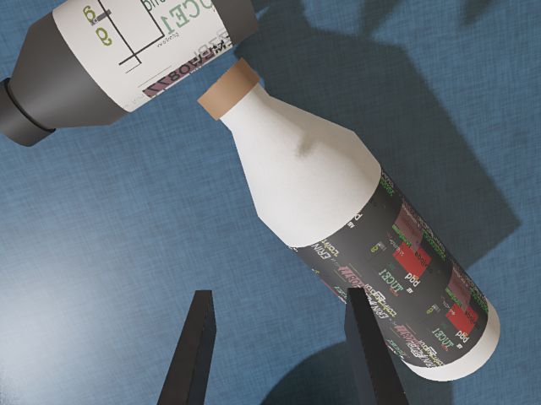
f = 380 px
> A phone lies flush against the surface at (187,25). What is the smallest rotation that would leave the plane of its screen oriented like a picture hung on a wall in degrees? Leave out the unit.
67
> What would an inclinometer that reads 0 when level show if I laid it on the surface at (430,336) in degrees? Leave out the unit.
14
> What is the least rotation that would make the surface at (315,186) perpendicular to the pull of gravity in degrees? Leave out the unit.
26
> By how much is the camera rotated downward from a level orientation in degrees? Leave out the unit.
70
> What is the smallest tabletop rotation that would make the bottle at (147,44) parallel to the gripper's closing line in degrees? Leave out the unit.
29
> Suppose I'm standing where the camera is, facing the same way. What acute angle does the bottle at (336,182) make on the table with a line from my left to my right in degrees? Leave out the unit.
48
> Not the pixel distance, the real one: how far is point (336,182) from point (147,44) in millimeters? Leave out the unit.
101
